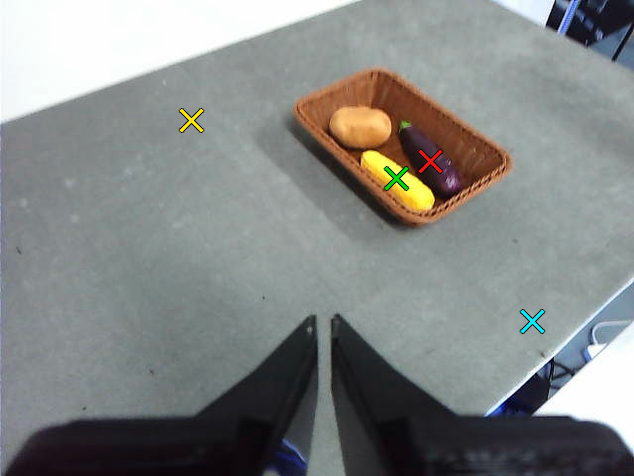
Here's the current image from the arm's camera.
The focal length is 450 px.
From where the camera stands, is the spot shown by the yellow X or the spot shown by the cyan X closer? The spot shown by the cyan X sits closer.
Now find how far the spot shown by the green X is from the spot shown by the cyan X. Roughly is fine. Looks like 24 cm.
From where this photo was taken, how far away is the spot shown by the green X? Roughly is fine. Looks like 60 cm.
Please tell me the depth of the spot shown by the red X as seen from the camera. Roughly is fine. It's roughly 65 cm from the lens.
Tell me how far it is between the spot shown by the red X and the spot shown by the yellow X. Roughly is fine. That's roughly 39 cm.
